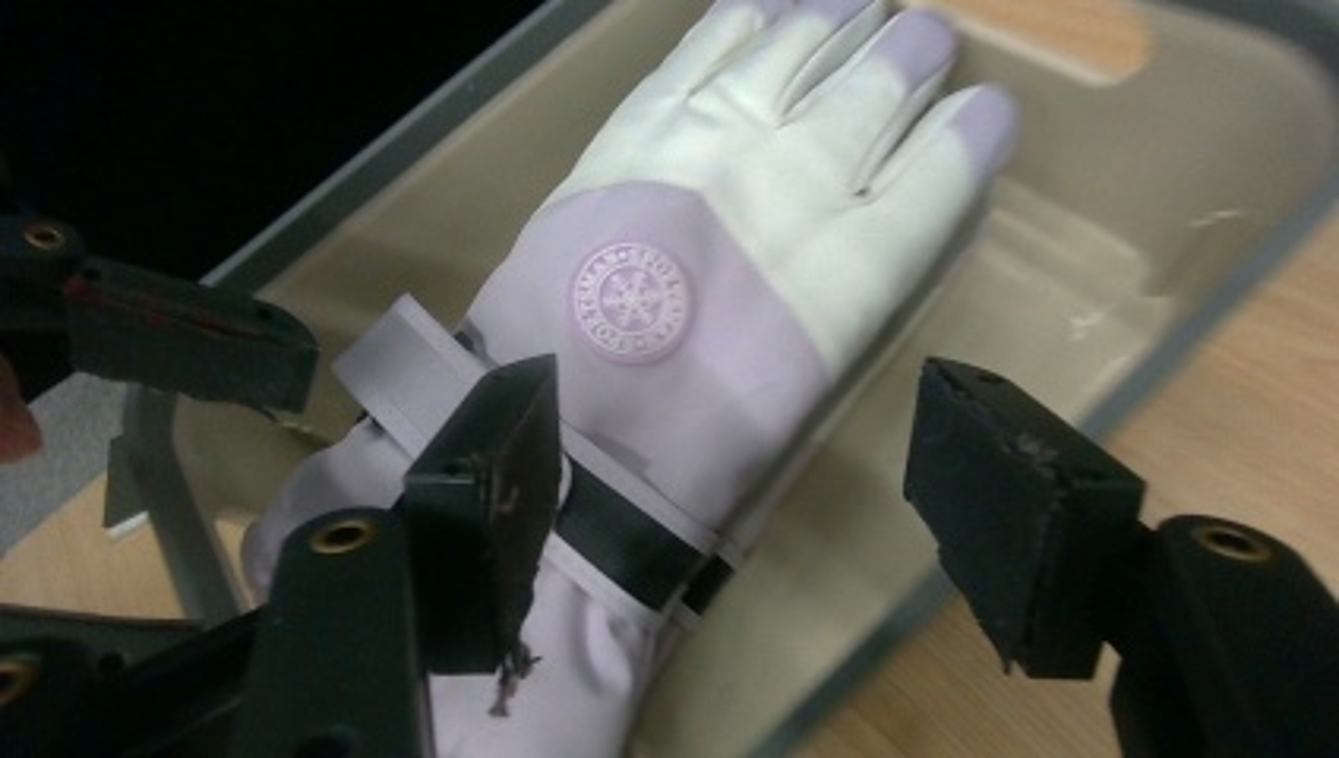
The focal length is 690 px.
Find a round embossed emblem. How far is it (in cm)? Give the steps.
Pixel: (630, 285)
Edges: (573, 303), (690, 303)
Apparent span = 690 - 573 = 117 px
True span ≈ 2.9 cm
Distance from the camera = focal length * true span / apparent span = 690 * 2.9 / 117 = 17.1 cm
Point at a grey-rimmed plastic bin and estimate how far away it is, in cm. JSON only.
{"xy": [1163, 191], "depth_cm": 19.6}
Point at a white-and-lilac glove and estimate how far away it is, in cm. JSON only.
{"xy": [746, 225], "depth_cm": 17.2}
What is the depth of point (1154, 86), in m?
0.18
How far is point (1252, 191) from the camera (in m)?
0.17
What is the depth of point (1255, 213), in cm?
16.9
